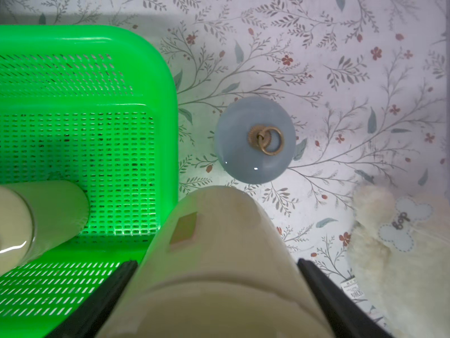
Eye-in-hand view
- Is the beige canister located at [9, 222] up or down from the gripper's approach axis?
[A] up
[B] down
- [B]
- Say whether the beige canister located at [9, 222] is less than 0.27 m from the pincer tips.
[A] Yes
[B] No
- [A]
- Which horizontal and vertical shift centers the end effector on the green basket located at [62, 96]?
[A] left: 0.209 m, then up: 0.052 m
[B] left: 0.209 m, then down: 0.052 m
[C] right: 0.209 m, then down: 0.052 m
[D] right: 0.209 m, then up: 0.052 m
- [A]
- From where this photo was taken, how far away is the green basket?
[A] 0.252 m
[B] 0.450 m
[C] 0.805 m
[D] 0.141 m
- [A]
